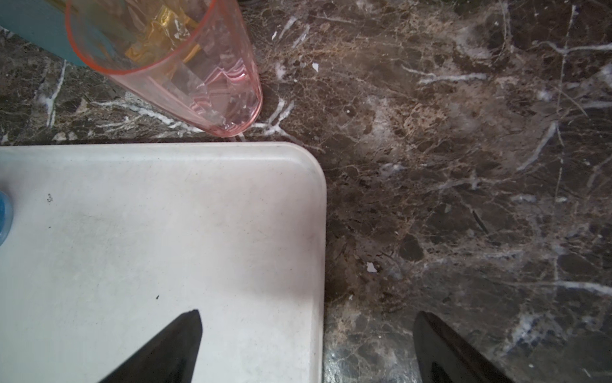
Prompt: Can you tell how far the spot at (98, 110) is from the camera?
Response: 21.5 cm.

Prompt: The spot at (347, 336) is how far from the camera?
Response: 15.1 cm.

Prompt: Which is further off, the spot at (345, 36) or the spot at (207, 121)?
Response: The spot at (345, 36).

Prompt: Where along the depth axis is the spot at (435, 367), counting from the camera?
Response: 8.0 cm.

